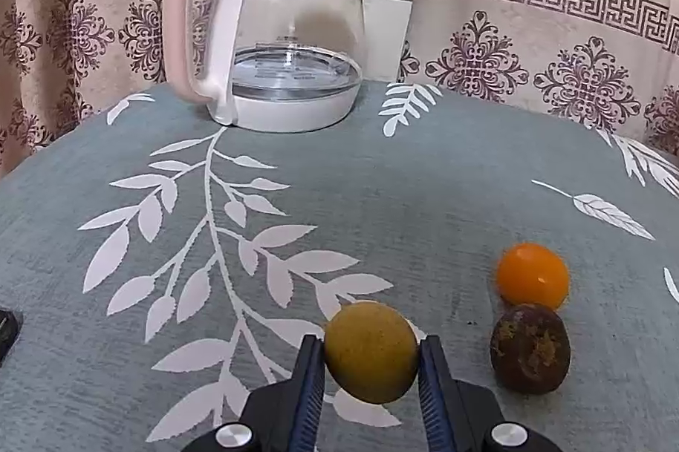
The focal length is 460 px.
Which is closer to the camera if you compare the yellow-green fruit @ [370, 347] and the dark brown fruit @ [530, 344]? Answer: the yellow-green fruit
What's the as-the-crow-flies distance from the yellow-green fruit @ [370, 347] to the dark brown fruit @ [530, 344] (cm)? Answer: 10.6 centimeters
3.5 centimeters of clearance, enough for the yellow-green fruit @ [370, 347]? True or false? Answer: true
